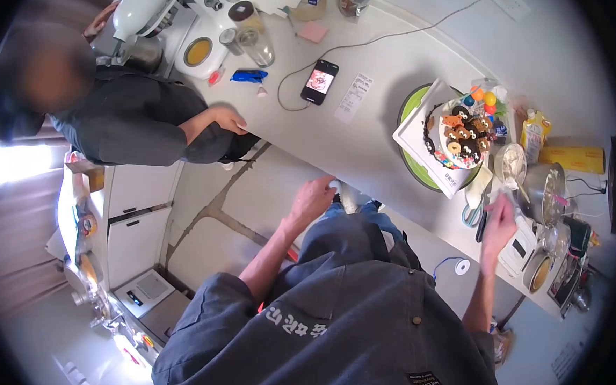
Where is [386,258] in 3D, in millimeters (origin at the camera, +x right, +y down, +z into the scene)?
(162, 135, 407)

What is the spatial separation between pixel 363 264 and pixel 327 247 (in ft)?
0.42

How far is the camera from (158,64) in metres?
0.58

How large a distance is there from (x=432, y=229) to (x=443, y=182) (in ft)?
0.79

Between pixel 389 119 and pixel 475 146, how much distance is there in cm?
29.4

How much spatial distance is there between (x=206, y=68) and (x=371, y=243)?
2.482 feet

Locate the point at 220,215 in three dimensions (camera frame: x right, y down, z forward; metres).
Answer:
(-0.678, 0.180, 1.562)

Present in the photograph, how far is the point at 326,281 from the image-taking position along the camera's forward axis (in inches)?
10.95

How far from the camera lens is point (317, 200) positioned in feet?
1.50

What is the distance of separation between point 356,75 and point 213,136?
1.712ft

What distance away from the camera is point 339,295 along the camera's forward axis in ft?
0.83

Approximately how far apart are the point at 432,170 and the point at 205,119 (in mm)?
659

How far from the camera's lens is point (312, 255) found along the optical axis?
0.45 meters

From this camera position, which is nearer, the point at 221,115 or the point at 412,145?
the point at 412,145

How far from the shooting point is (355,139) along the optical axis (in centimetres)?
62.0

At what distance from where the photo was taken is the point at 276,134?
0.65 m

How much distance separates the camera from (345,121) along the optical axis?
0.61 m

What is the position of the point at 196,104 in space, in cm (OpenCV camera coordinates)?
(-37.2, -29.5, 60.9)

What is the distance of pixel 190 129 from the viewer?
55.3 centimetres
